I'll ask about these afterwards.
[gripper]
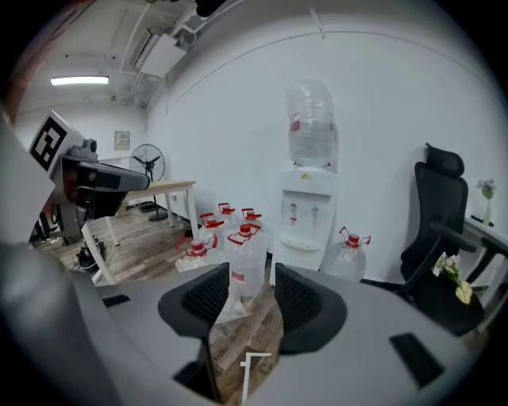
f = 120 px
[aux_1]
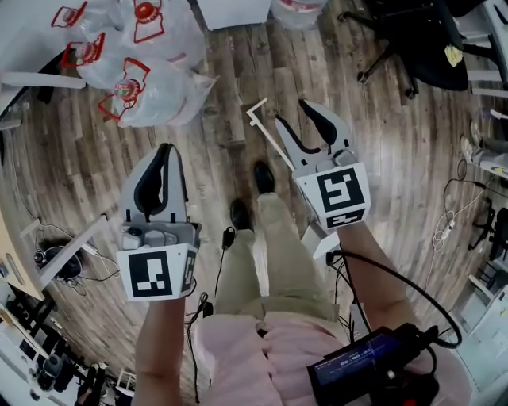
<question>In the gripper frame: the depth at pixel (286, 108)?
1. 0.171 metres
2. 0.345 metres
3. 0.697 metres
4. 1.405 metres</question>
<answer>3.</answer>
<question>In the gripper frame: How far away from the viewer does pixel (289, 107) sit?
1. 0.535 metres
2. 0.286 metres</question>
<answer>1.</answer>
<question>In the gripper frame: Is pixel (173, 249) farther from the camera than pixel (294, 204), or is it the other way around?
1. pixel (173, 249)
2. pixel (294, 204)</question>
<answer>1.</answer>
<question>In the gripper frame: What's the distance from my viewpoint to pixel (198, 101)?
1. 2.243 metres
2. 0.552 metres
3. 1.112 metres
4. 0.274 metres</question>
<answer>3.</answer>
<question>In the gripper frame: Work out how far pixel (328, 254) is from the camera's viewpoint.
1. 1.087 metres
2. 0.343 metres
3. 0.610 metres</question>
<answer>3.</answer>
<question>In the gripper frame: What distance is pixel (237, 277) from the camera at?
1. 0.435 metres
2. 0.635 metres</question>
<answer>2.</answer>
